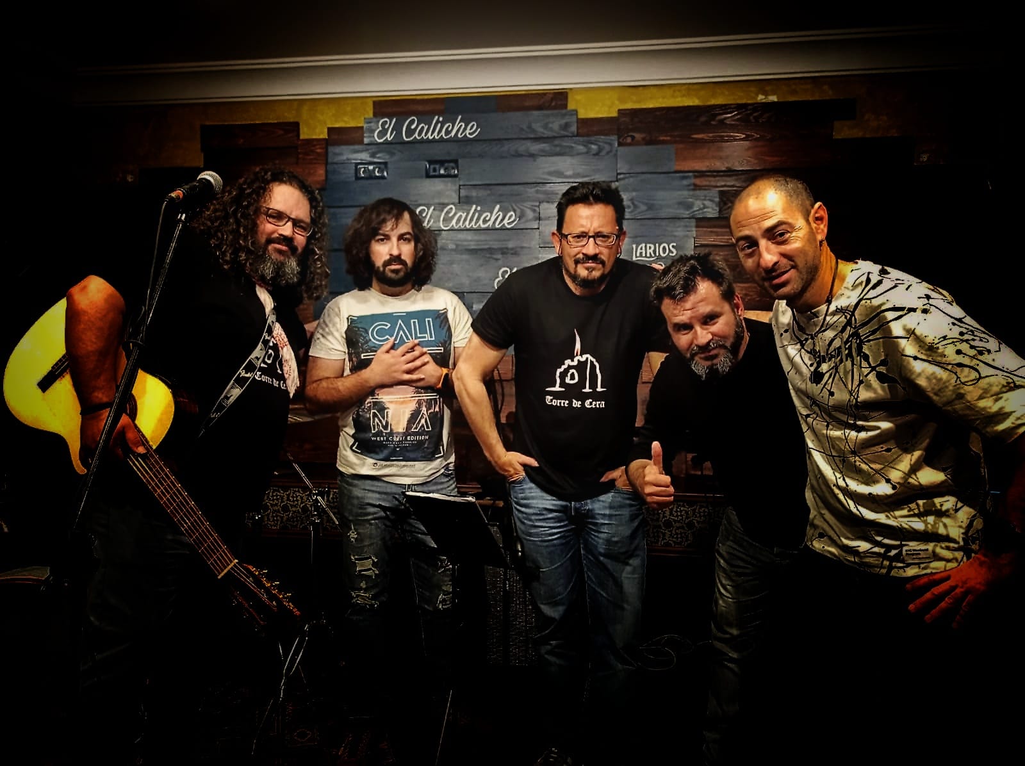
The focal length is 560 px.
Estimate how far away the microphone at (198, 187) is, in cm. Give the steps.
Edges: (174, 202), (218, 174)
True span across the line of sight ≈ 17.5 cm
Span in pixels = sqrt((218 - 174)^2 + (202 - 174)^2) = 52 px
Distance from the camera = focal length * true span / span in pixels = 560 * 17.5 / 52 = 188.5 cm
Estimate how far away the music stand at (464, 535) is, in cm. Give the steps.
Edges: (405, 492), (510, 567)
True span across the line of sight ≈ 45.1 cm
Span in pixels = sqrt((510 - 405)^2 + (567 - 492)^2) = 129 px
Distance from the camera = focal length * true span / span in pixels = 560 * 45.1 / 129 = 195.8 cm
